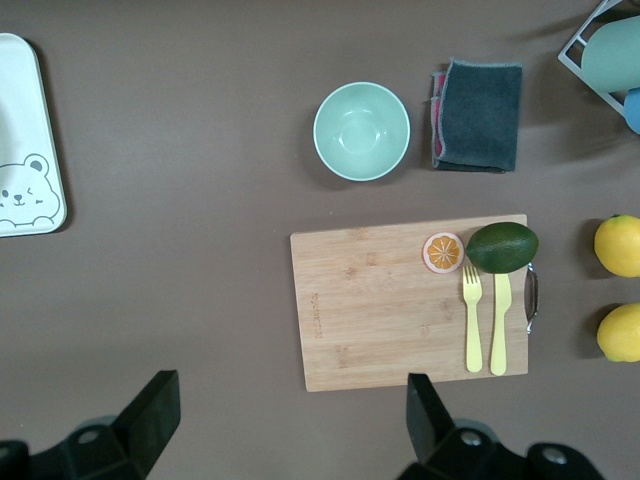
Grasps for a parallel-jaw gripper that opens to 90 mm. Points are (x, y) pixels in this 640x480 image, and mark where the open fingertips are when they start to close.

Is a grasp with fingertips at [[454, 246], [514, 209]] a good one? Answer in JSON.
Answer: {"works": false, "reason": "slips"}

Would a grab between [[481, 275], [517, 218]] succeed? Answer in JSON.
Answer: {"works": true}

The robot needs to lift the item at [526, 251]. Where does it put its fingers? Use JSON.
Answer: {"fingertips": [[497, 213], [504, 279]]}

